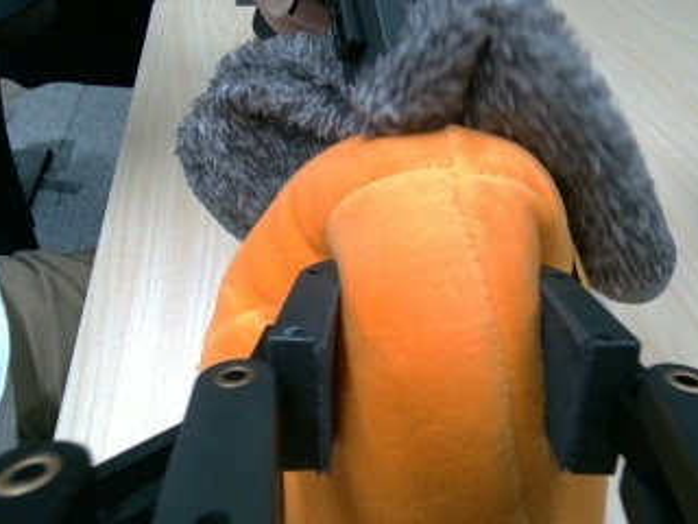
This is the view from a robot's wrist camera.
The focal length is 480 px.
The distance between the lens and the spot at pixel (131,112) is 33.6 cm.
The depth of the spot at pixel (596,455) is 7.0 cm.
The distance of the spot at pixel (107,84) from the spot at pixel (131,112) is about 114.6 cm.
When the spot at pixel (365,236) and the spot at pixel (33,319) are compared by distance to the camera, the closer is the spot at pixel (365,236).
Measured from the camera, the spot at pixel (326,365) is 7.3 cm away.
